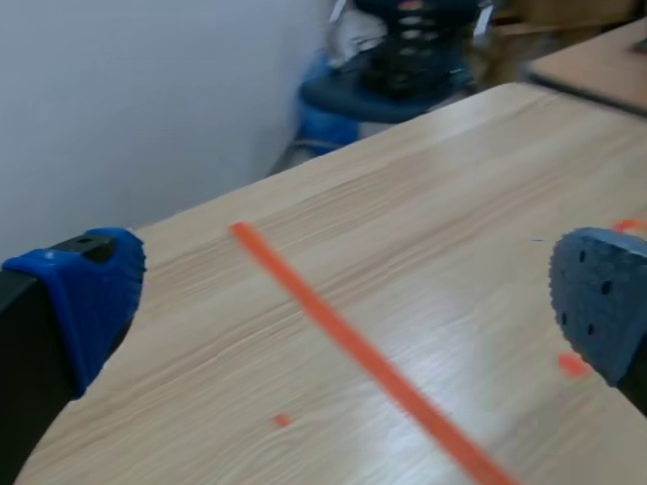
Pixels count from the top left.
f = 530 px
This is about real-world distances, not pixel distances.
Euclidean distance the spot at (390,228) to the spot at (279,143): 137 cm
z offset the spot at (411,208) from the spot at (338,399): 17 cm
the spot at (178,3) camera depth: 131 cm
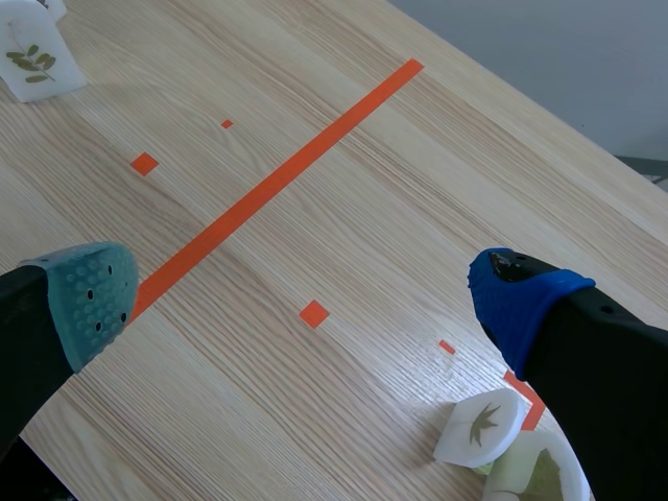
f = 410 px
Euclidean distance the spot at (415,163) to the spot at (642,45): 106 cm
z offset the spot at (642,45) from the spot at (538,142): 59 cm
the spot at (415,163) camera depth: 44 cm
